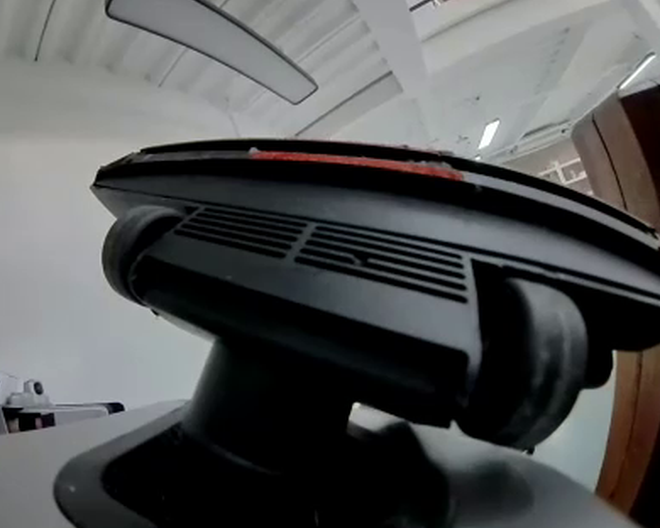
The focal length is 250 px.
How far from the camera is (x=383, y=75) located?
2.072 m

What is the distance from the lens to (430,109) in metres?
2.921

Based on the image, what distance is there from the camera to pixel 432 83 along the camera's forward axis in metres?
1.992

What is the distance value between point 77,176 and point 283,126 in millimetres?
1956

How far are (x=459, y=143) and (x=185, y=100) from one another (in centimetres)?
450.9

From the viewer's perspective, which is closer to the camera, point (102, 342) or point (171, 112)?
point (102, 342)

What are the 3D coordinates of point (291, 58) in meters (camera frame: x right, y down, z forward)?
(-0.181, -1.407, 1.494)

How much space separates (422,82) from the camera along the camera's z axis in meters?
1.922

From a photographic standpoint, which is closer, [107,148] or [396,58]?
[107,148]

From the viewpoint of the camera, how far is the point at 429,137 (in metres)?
3.786

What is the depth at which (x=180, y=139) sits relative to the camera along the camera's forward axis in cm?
119.0

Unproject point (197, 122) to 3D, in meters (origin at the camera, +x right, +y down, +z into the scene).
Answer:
(-0.783, -0.913, 1.349)

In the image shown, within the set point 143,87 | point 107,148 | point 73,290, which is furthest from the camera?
point 143,87

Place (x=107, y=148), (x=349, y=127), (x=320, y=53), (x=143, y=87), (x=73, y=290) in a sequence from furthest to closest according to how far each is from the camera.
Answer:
(x=349, y=127), (x=320, y=53), (x=143, y=87), (x=107, y=148), (x=73, y=290)

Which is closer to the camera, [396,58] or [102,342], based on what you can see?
[102,342]

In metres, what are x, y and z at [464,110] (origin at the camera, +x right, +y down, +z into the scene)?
(1.926, -2.063, 3.233)

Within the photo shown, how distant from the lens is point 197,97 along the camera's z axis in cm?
142.0

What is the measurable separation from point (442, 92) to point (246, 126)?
2225 millimetres

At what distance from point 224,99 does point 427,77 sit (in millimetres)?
1609

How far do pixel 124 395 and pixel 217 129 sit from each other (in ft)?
5.387

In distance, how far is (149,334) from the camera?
76.1 cm

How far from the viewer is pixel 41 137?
1.760 ft

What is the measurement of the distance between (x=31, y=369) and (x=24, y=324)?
0.144m
